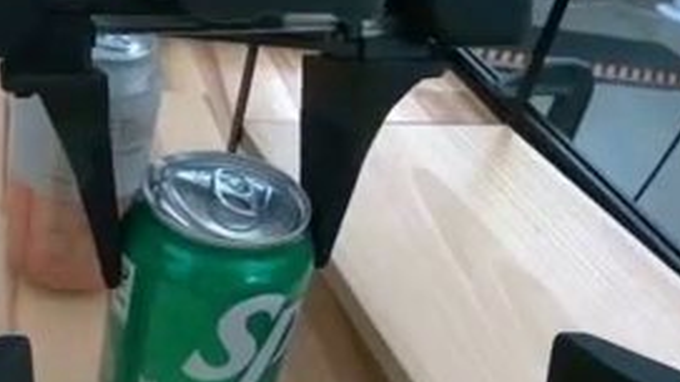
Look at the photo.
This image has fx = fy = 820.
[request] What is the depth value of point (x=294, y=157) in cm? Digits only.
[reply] 45.8
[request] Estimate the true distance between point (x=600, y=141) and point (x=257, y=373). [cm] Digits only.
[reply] 282.2
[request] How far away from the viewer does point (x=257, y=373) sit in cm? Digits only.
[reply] 27.5
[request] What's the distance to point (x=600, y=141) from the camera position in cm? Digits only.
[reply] 293.7
